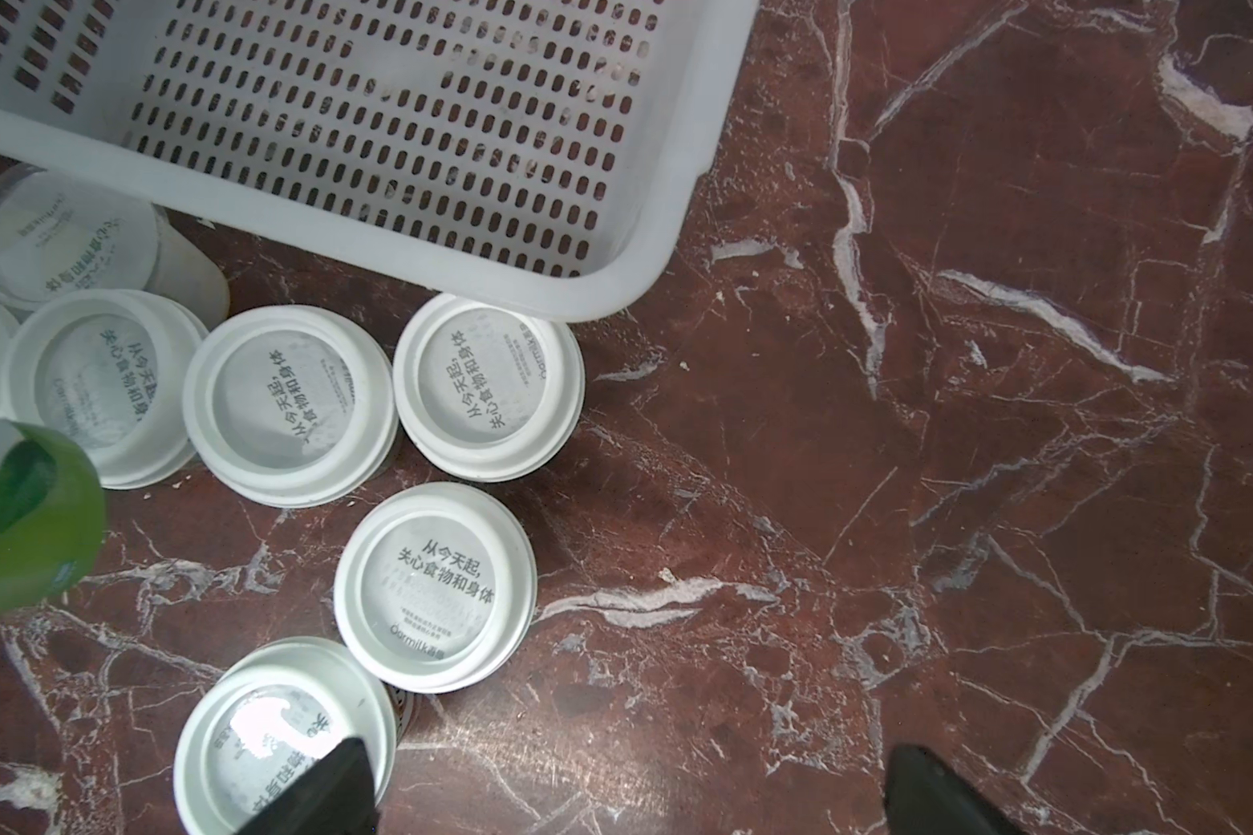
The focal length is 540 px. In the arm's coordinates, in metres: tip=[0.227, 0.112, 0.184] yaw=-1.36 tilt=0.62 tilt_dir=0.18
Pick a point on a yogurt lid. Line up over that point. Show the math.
Yogurt lid: at (435, 572)
Spot straight below the gripper: (621, 635)
Offset right in the picture ~ -0.070 m
Offset up in the picture ~ 0.030 m
Picture right, in the arm's axes = (cos(yaw), sin(yaw)) = (cos(-1.36), sin(-1.36)) = (0.209, -0.978)
Picture up, in the arm's axes = (-sin(yaw), cos(yaw)) = (0.978, 0.209)
Move = offset right * picture right + offset up * picture up = -0.070 * (0.209, -0.978) + 0.030 * (0.978, 0.209) = (0.015, 0.075) m
Goal = tip + move = (0.227, 0.112) + (0.015, 0.075) = (0.242, 0.187) m
Length of the move = sqrt(0.015**2 + 0.075**2) = 0.076 m
Lined up before the move (within 0.02 m)? 0.076 >= 0.02, so no
